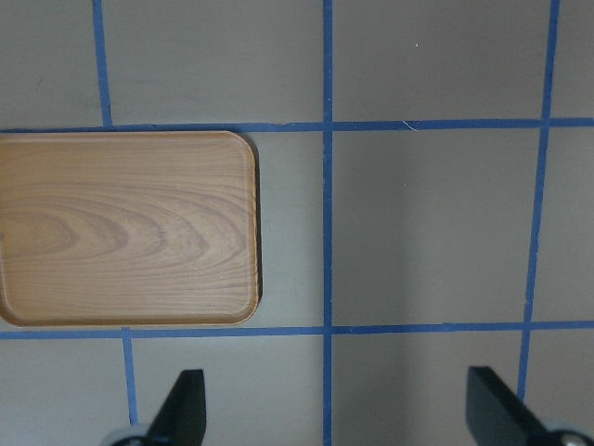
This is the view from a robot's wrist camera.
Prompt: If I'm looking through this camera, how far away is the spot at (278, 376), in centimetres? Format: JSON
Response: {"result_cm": 53.0}

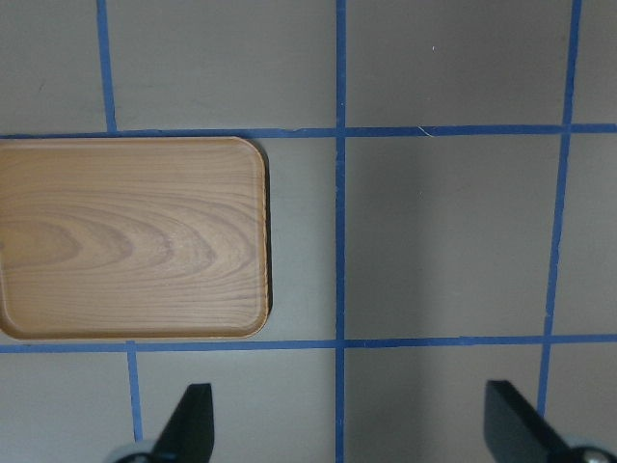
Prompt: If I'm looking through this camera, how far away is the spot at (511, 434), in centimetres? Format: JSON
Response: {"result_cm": 12.7}

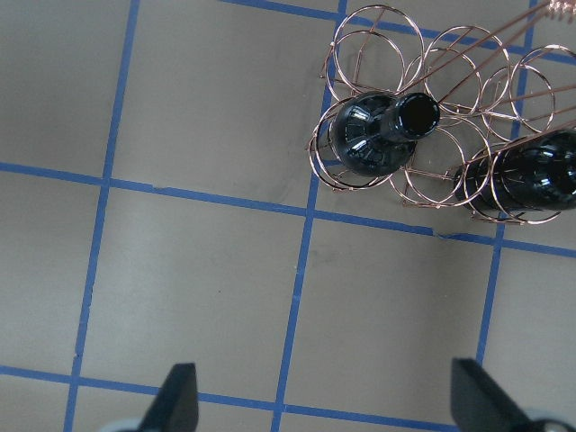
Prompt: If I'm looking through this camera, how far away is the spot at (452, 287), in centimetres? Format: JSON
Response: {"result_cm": 51.6}

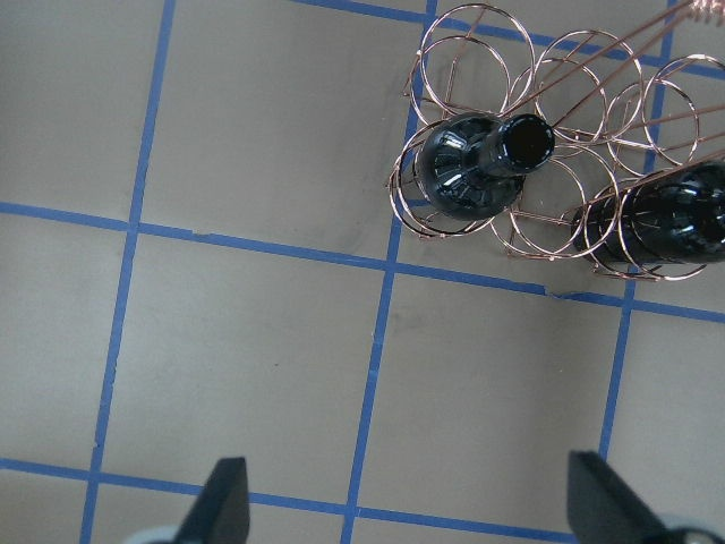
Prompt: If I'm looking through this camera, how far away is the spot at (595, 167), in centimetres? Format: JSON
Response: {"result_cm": 51.4}

